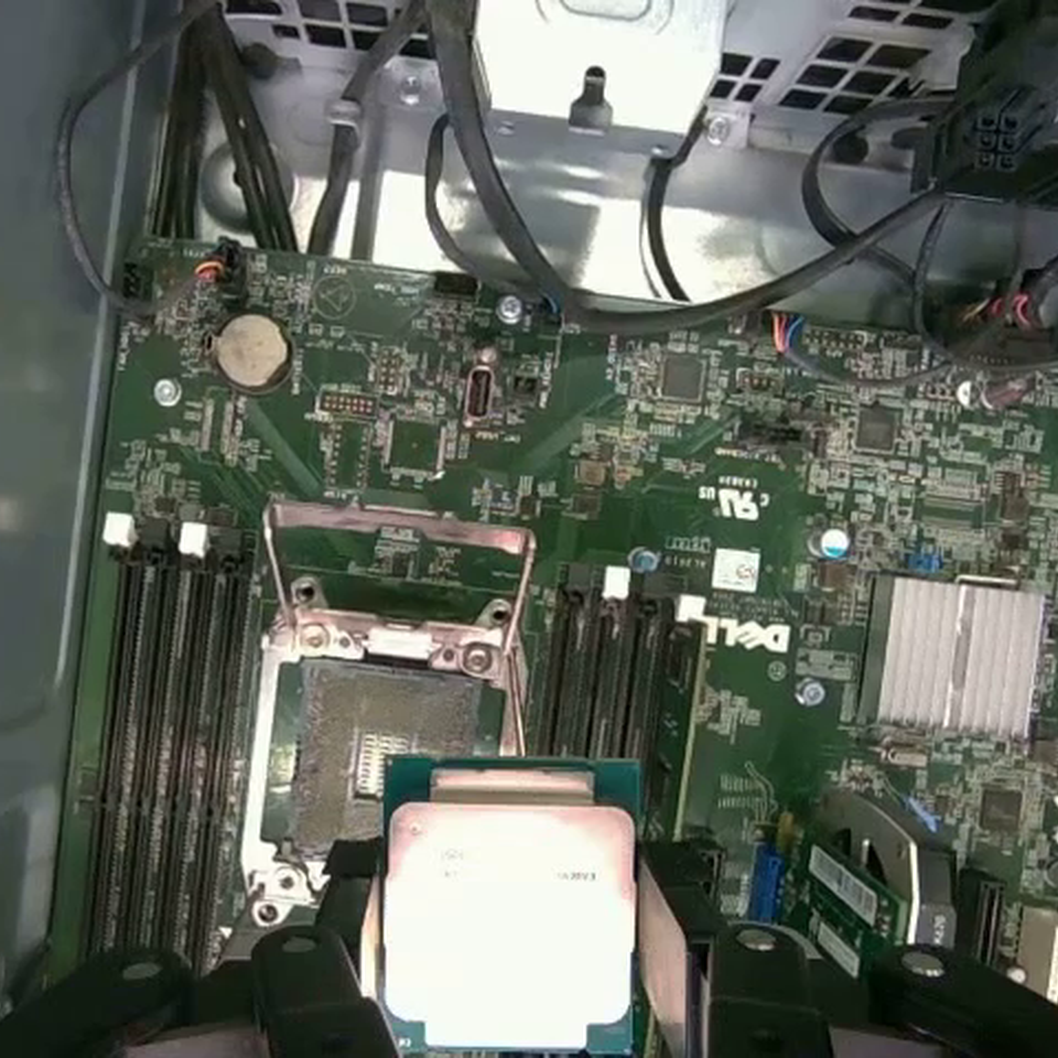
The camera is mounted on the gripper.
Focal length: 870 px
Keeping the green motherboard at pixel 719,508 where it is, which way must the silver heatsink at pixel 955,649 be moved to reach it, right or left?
left
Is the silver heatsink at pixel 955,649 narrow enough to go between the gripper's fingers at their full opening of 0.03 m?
no
